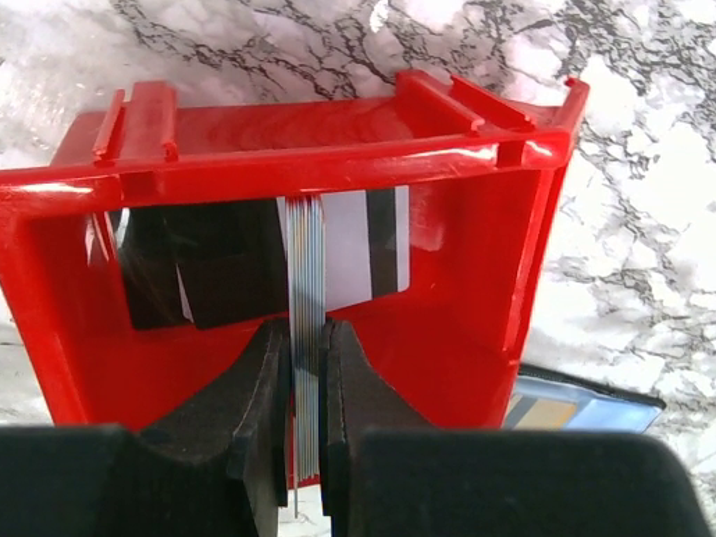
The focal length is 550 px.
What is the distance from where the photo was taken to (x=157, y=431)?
0.072 m

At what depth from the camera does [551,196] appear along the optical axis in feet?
0.605

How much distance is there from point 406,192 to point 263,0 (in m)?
0.090

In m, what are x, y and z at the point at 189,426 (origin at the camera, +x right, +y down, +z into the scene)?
(-0.024, 0.022, 0.076)

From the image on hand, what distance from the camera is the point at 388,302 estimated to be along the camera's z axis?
0.249m

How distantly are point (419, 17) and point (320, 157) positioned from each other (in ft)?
0.312

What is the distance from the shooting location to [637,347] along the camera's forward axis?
32.7 cm

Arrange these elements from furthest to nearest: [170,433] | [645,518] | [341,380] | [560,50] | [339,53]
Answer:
[560,50], [339,53], [341,380], [170,433], [645,518]

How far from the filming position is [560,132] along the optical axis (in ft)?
0.462

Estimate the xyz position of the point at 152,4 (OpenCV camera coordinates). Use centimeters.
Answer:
(-6.4, -8.2, 16.6)

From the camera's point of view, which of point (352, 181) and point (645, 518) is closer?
point (645, 518)

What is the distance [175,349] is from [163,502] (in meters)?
0.195

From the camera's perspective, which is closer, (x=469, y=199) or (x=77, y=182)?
(x=77, y=182)

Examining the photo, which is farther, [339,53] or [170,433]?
[339,53]

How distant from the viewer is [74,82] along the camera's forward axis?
0.561ft

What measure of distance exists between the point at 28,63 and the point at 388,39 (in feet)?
0.389

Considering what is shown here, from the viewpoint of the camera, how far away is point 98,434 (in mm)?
33

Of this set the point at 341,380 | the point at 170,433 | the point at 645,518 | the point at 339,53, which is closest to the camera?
the point at 645,518

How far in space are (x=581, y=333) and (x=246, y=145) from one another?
8.97 inches

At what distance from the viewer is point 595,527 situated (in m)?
0.031

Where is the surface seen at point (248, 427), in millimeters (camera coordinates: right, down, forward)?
(-15, 22, 76)

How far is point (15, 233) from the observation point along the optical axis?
112 mm

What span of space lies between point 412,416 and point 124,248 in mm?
157
